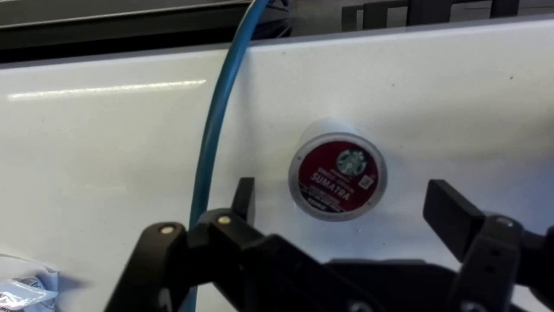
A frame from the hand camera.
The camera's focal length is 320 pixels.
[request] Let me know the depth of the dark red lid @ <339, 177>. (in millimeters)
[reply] 158 millimeters.
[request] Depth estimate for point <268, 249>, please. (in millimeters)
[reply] 92 millimeters.
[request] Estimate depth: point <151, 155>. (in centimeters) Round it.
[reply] 21 centimeters.
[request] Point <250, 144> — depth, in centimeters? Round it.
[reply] 20 centimeters.
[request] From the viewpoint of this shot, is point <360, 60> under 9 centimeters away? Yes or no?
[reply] No.
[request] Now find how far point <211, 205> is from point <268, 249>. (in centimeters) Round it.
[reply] 13 centimeters.
